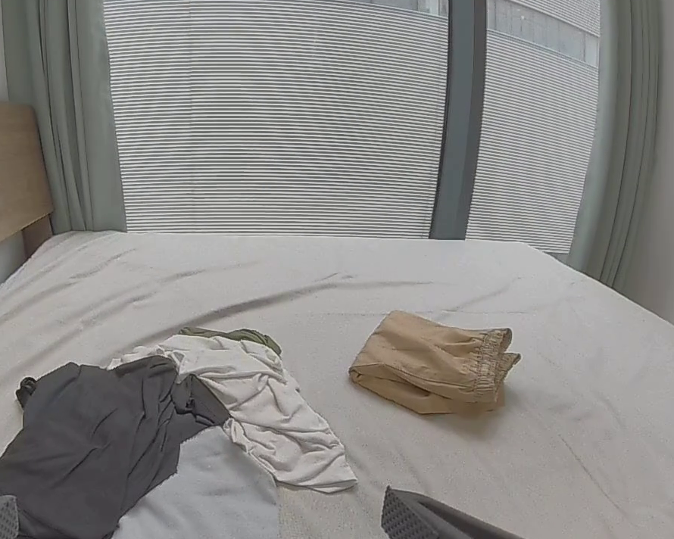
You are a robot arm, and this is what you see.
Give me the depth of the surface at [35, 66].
94.6cm
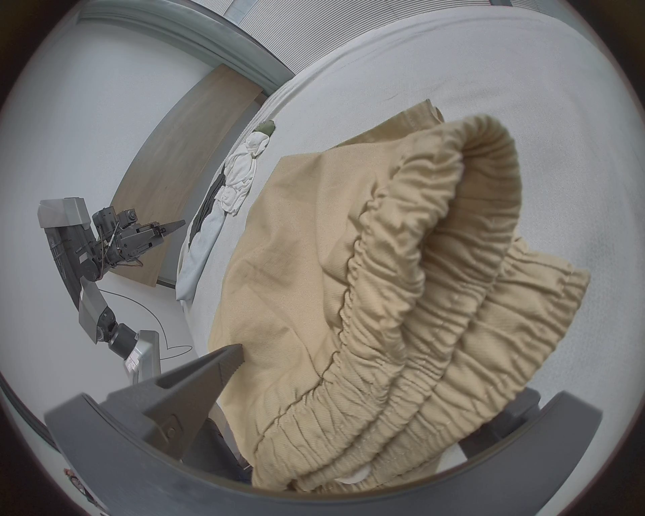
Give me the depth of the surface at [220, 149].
86.6cm
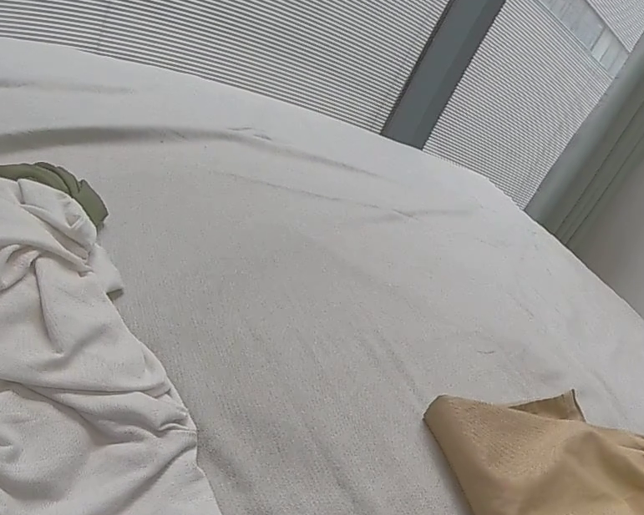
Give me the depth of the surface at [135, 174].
46.2cm
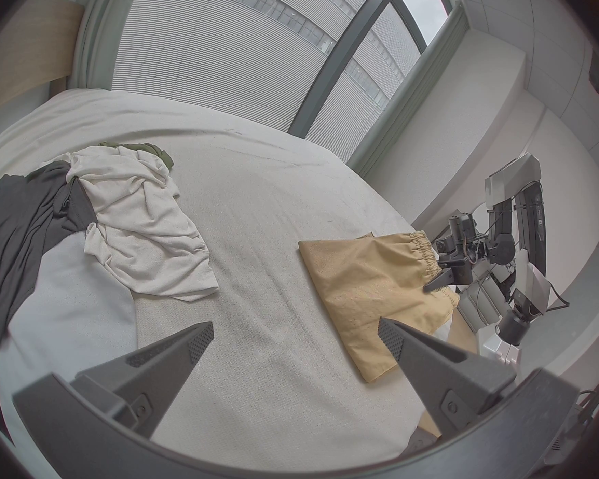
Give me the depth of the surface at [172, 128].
38.0cm
